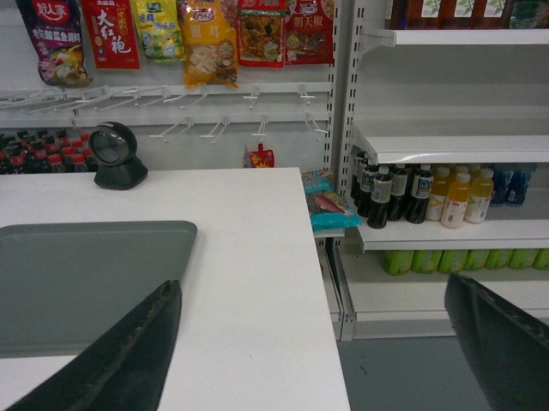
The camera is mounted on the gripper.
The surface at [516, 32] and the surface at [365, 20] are 444 mm apart.
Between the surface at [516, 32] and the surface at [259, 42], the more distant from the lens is the surface at [259, 42].
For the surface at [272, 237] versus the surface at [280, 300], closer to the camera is the surface at [280, 300].
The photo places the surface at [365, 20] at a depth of 1046 mm.
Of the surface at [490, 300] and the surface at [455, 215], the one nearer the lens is the surface at [490, 300].
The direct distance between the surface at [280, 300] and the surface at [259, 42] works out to 857 mm.
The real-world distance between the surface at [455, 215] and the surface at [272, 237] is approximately 758 mm.
